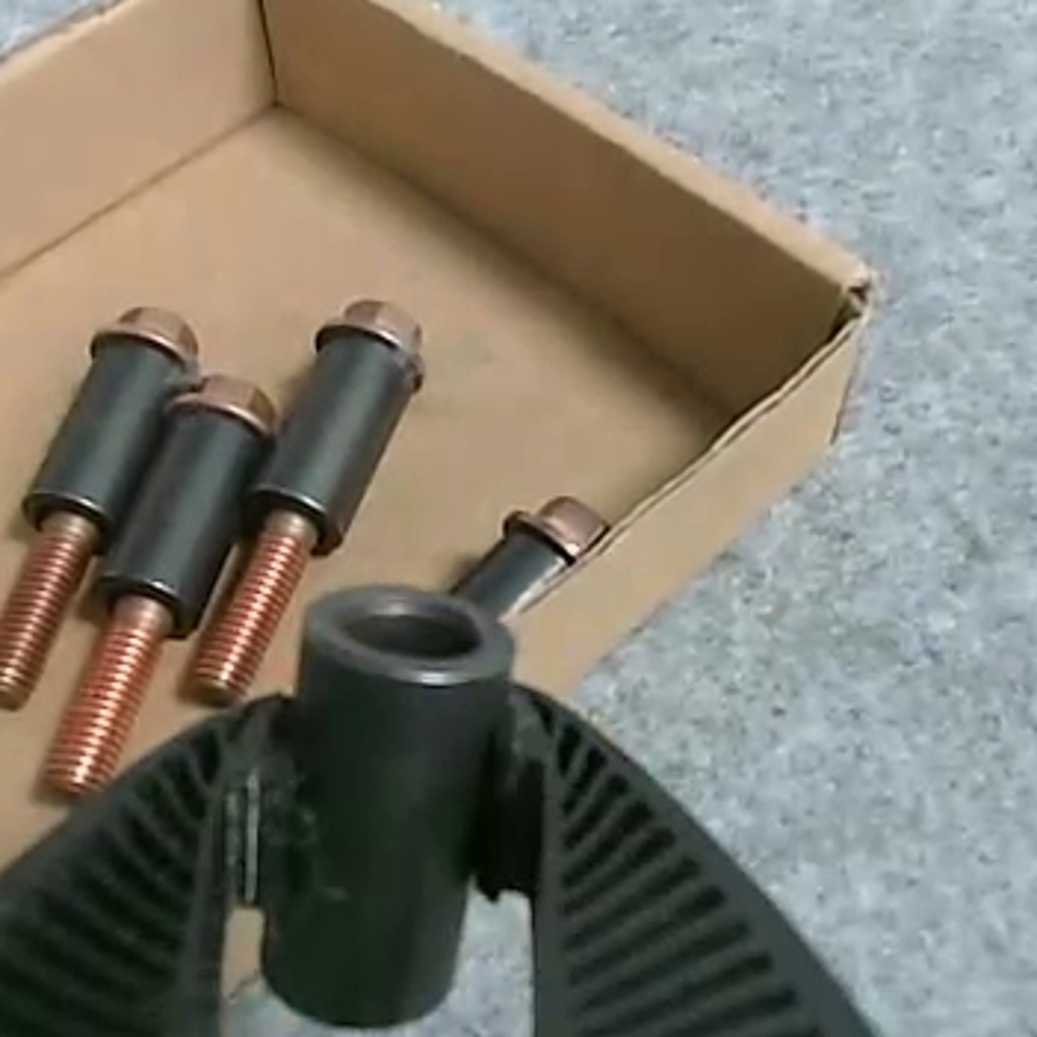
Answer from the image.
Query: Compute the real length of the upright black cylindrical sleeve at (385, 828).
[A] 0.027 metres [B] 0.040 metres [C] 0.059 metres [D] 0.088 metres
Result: [B]
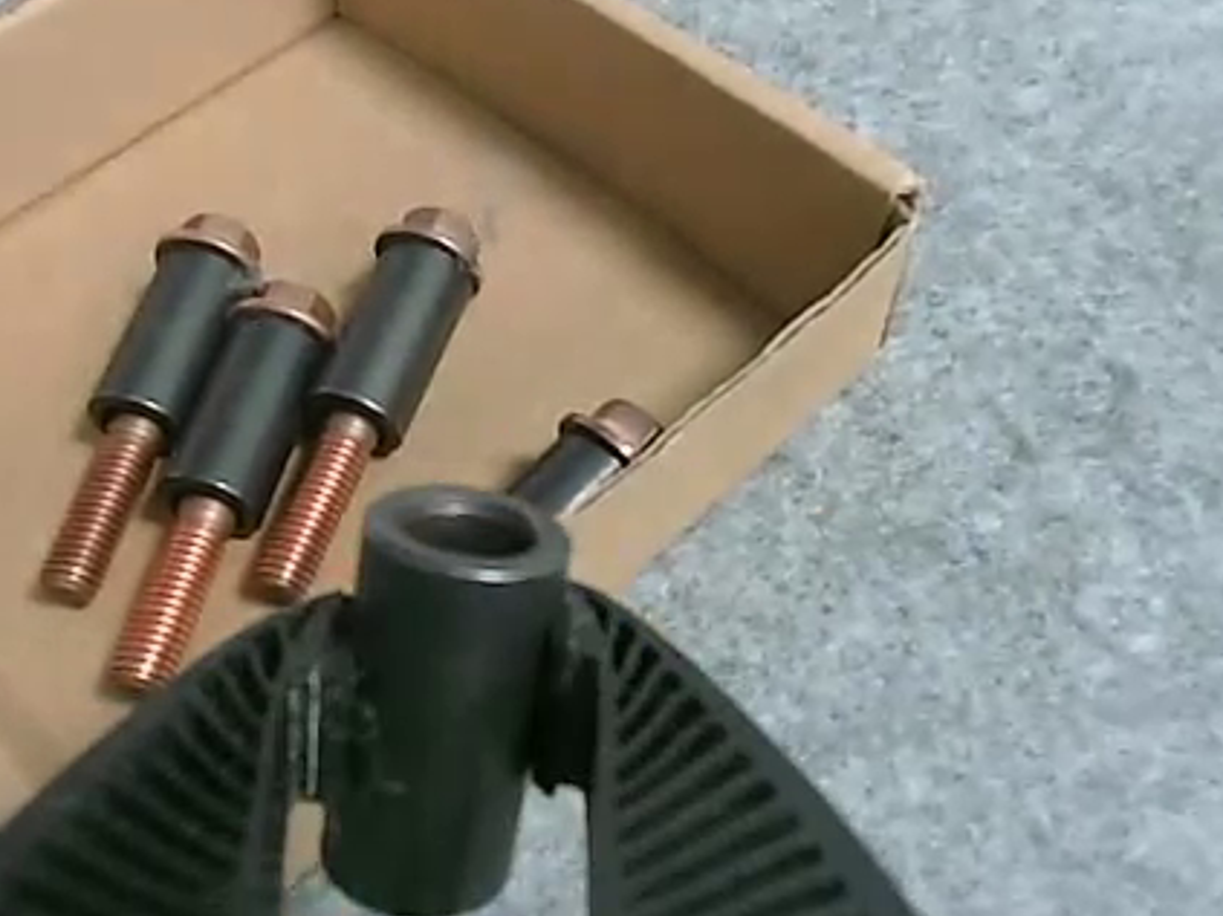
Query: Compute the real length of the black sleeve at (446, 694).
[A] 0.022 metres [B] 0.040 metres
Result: [B]
